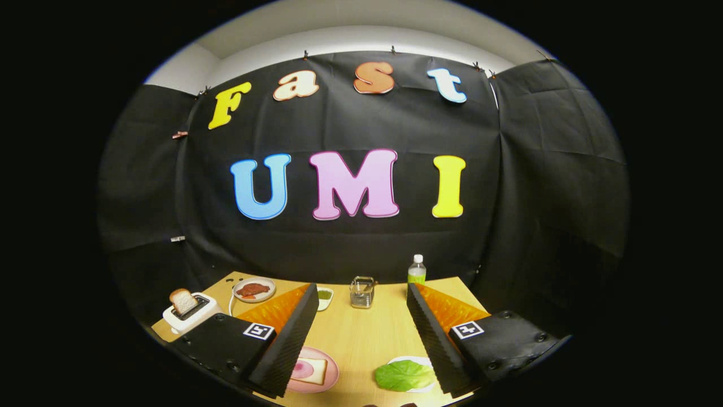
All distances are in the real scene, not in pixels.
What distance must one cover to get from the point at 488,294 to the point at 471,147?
88.2cm

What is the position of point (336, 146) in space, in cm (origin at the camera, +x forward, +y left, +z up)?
(71.7, 12.7, 30.9)

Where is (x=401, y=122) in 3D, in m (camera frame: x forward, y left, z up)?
(0.709, -0.151, 0.441)

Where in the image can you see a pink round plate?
(330, 377)

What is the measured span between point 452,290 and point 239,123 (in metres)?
1.326

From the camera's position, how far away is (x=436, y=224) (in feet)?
2.536

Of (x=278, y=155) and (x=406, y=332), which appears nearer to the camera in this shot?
(x=406, y=332)

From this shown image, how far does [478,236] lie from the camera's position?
79.7 cm

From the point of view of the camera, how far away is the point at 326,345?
373mm

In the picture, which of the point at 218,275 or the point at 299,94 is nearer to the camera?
the point at 299,94

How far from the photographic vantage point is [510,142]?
674mm

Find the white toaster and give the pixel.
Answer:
(191,312)

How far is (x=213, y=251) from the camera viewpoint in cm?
77.4

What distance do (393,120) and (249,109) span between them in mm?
745

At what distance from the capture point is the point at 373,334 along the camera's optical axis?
423 mm

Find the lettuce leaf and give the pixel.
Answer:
(404, 375)

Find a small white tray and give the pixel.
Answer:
(421,360)

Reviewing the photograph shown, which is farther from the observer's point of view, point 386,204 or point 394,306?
point 386,204

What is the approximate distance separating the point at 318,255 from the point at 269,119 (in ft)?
2.525

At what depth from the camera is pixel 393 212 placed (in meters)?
0.755

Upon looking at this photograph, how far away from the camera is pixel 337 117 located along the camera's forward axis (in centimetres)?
70.2

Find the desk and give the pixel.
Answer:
(361, 339)
